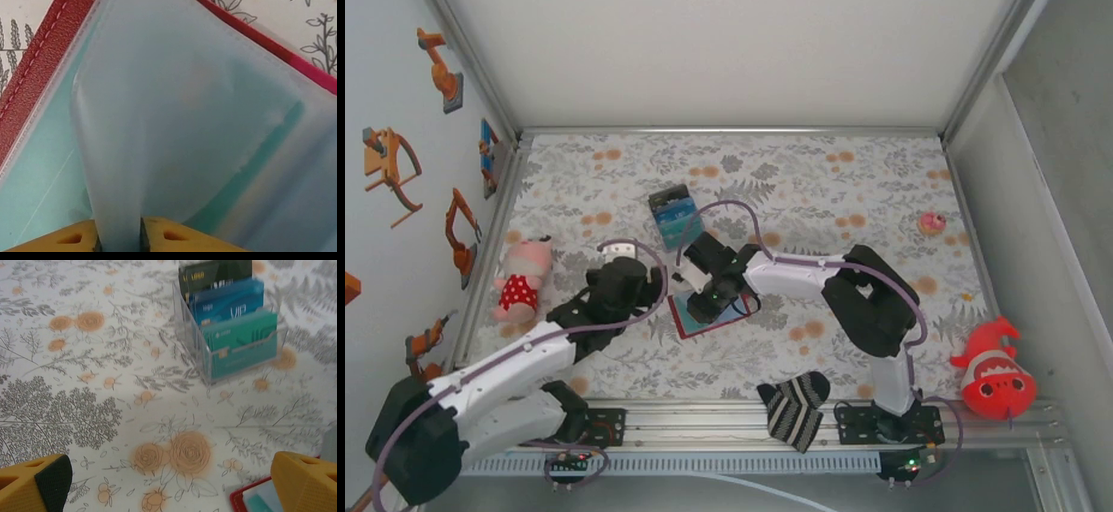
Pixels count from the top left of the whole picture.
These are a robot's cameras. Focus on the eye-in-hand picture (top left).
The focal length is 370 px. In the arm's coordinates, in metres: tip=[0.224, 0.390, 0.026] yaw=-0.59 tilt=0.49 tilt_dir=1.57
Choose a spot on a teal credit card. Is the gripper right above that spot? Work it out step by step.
Teal credit card: pixel (31, 192)
Spot straight below the gripper: (122, 236)
Gap right in the picture ≈ -0.031 m
Gap up in the picture ≈ 0.006 m
Picture right, in the arm's axes = (cos(yaw), sin(yaw)) = (cos(-0.59), sin(-0.59)) = (0.831, -0.556)
Picture up, in the arm's axes = (-sin(yaw), cos(yaw)) = (0.556, 0.831)
Move = gap right * picture right + gap up * picture up = -0.031 * (0.831, -0.556) + 0.006 * (0.556, 0.831) = (-0.022, 0.022) m
New position = tip + move = (0.224, 0.390) + (-0.022, 0.022) = (0.202, 0.412) m
Distance to move = sqrt((-0.022)^2 + 0.022^2) = 0.031 m
Lined up (within 0.02 m)? 0.031 >= 0.02, so no
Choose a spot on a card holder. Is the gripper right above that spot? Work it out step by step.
Card holder: pixel (21, 95)
Spot straight below the gripper: (122, 236)
Gap right in the picture ≈ -0.033 m
Gap up in the picture ≈ 0.035 m
Picture right, in the arm's axes = (cos(yaw), sin(yaw)) = (cos(-0.59), sin(-0.59)) = (0.831, -0.556)
Picture up, in the arm's axes = (-sin(yaw), cos(yaw)) = (0.556, 0.831)
Move = gap right * picture right + gap up * picture up = -0.033 * (0.831, -0.556) + 0.035 * (0.556, 0.831) = (-0.008, 0.047) m
New position = tip + move = (0.224, 0.390) + (-0.008, 0.047) = (0.216, 0.437) m
Distance to move = sqrt((-0.008)^2 + 0.047^2) = 0.048 m
Lined up (within 0.02 m)? 0.048 >= 0.02, so no
